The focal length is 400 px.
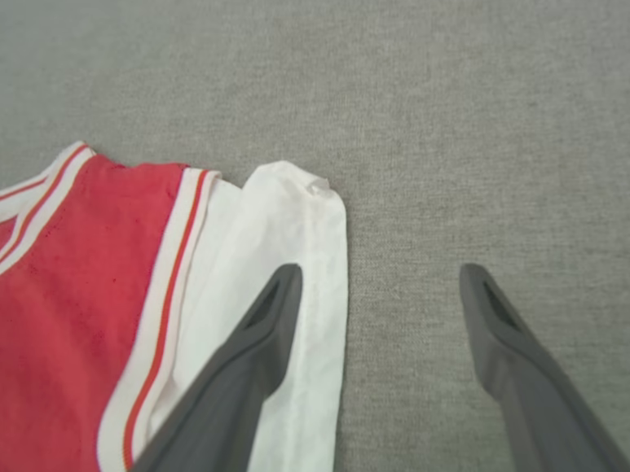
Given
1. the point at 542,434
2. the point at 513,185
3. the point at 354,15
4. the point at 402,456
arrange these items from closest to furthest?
the point at 542,434
the point at 402,456
the point at 513,185
the point at 354,15

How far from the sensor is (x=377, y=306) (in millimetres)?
152

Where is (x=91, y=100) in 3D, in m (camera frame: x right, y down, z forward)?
(-0.134, -0.082, 0.263)

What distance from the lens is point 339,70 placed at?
20.6cm

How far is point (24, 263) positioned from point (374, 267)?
0.172 metres

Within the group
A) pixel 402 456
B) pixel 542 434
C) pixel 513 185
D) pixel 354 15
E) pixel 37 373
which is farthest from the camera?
pixel 354 15

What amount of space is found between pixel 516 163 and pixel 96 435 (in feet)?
0.644

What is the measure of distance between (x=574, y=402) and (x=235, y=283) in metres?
0.126

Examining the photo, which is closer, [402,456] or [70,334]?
[402,456]

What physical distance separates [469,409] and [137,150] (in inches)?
8.07

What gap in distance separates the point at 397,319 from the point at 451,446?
0.156ft

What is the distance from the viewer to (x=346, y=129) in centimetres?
18.8

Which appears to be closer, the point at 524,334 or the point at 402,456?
the point at 524,334

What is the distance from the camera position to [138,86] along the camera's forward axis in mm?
254

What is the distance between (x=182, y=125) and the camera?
0.224 meters

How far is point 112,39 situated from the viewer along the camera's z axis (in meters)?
0.290

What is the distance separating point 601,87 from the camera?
0.157 m

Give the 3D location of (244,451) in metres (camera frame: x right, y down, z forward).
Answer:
(-0.012, 0.037, 0.070)

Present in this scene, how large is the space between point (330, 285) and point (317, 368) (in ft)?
0.105

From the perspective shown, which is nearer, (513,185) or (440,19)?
(513,185)

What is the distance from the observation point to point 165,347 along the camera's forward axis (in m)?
0.166

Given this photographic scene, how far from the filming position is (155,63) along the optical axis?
25.8cm

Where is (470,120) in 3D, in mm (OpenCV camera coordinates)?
(68, -51, 169)
